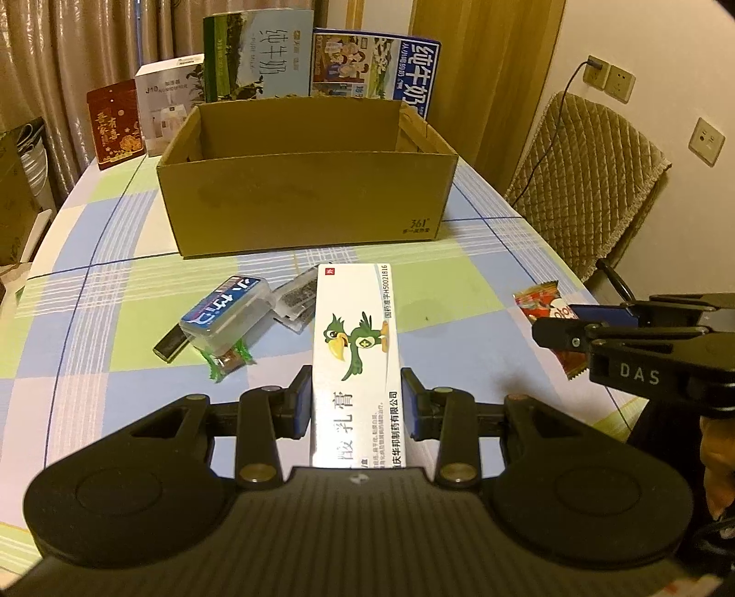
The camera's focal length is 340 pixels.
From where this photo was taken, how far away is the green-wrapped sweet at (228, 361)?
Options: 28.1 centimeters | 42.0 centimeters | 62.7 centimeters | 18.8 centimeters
28.1 centimeters
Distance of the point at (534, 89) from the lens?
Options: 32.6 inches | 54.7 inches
32.6 inches
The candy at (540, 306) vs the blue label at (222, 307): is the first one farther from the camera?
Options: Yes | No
No
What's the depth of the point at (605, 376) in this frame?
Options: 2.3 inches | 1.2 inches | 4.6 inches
4.6 inches
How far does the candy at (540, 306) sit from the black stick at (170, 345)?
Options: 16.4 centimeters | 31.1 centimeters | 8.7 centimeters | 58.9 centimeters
31.1 centimeters
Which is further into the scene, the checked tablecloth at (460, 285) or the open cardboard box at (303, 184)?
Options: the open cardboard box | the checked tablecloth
the checked tablecloth
